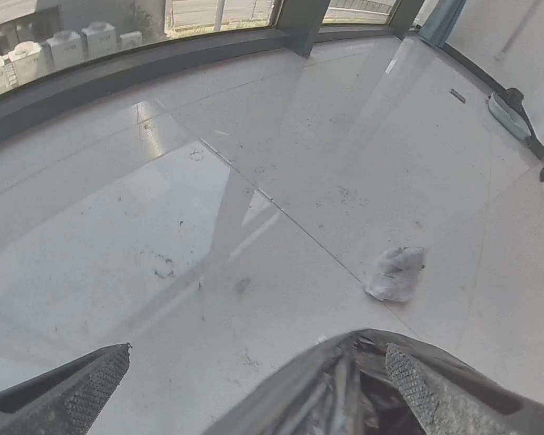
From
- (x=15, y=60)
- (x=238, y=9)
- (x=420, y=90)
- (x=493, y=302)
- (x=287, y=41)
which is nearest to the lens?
(x=15, y=60)

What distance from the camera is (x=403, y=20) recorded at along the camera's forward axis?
178.9 centimetres

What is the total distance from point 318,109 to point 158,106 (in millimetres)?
432

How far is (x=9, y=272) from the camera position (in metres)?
0.28

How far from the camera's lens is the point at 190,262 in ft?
1.28

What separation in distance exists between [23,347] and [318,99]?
34.39 inches

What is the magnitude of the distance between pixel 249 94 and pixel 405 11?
2.00m

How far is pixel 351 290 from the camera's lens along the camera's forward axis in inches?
17.81

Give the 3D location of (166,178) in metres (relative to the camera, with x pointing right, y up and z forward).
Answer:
(-0.185, 0.069, 0.459)

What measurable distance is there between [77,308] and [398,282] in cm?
48.6

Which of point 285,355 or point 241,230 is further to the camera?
point 241,230

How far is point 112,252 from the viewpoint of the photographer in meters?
0.36

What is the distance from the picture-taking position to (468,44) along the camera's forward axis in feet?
7.76

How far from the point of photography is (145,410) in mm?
266

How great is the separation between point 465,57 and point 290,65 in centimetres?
286.8

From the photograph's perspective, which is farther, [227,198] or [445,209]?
[445,209]

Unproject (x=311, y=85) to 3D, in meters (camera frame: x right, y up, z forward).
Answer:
(0.132, 0.420, 0.824)

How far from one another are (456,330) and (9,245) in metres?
0.81

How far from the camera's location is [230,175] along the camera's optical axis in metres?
0.51

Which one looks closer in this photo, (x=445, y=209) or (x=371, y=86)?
(x=445, y=209)

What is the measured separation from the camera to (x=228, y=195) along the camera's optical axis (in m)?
0.48

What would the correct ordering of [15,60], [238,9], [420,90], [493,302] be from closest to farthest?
1. [15,60]
2. [493,302]
3. [238,9]
4. [420,90]

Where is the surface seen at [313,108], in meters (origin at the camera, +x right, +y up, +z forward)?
(0.120, 0.305, 0.740)
